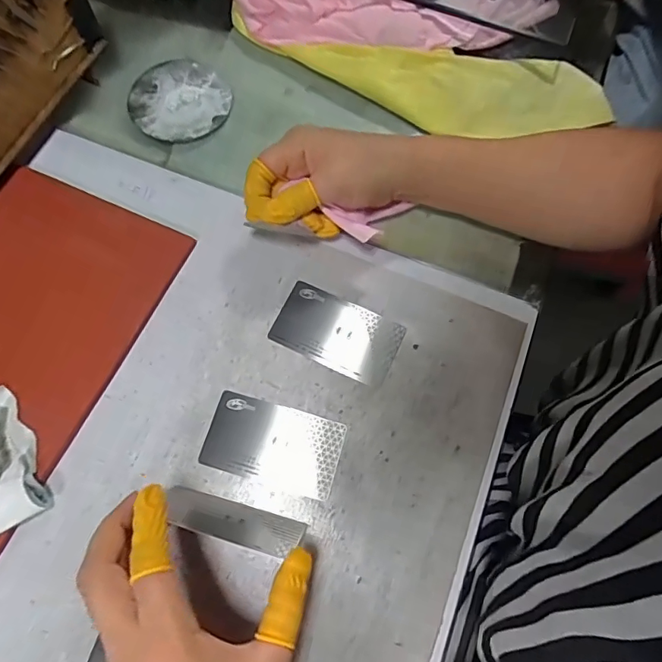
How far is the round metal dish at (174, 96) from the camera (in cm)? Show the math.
Endpoints: (127, 100), (233, 100)
Physical size ≈ 8.9 cm
Size in the image = 233 - 127 = 106 px
Focal length ≈ 480 px
Depth = focal length · physical size / size in the image = 480 · 8.9 / 106 = 40.3 cm
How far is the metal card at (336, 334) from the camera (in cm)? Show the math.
Endpoints: (281, 306), (393, 360)
Physical size ≈ 8.8 cm
Size in the image = √((393 - 281)² + (360 - 306)²) = 124 px
Depth = focal length · physical size / size in the image = 480 · 8.8 / 124 = 34.1 cm
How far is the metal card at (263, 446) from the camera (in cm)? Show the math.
Endpoints: (210, 426), (337, 465)
Physical size ≈ 8.8 cm
Size in the image = √((337 - 210)² + (465 - 426)²) = 133 px
Depth = focal length · physical size / size in the image = 480 · 8.8 / 133 = 31.8 cm
